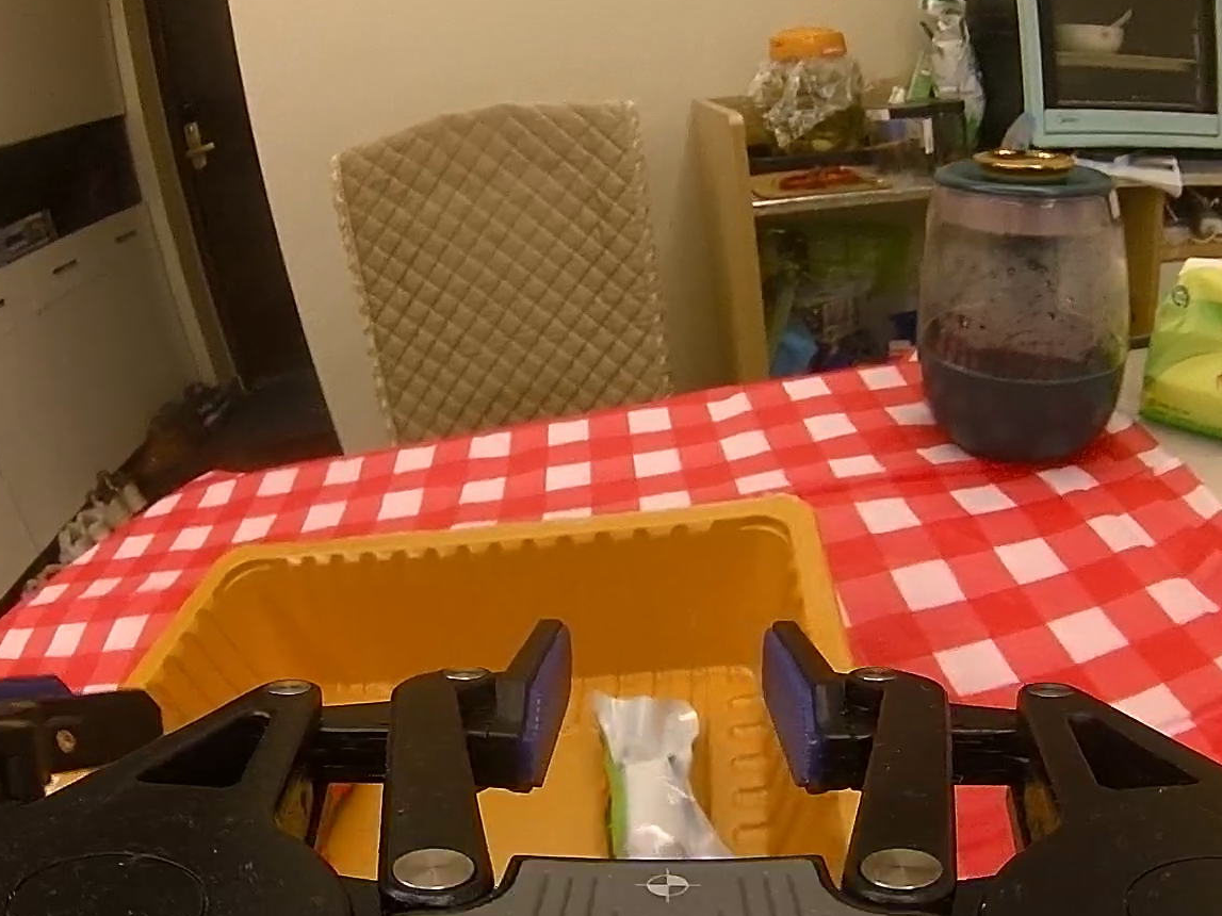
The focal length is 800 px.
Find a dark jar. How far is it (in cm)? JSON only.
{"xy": [1022, 307], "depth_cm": 38.1}
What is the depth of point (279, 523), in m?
0.487
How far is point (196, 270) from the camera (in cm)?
273.9
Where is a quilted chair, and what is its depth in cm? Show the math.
Position in the image: (503, 255)
Endpoints: (356, 291), (654, 240)
Span in pixels = √((654 − 356)² + (291 − 240)²) = 302 px
True span ≈ 42.6 cm
Distance from the camera = focal length × true span / span in pixels = 800 × 42.6 / 302 = 112.8 cm
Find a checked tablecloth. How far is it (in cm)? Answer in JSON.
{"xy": [1008, 563], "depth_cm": 35.4}
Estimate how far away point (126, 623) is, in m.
0.397
